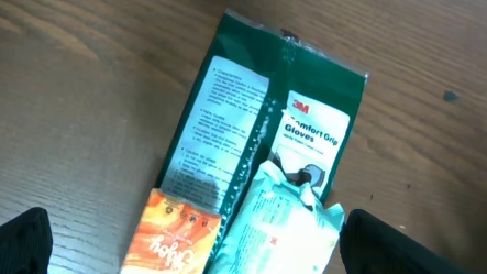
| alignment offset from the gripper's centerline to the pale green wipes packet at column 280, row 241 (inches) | right by 2.4; down by 4.9 |
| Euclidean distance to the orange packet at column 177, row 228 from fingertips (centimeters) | 14.7 |
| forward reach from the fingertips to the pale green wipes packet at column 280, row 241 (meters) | 0.110 |
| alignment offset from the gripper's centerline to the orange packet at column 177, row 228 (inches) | left by 0.4; down by 4.1 |
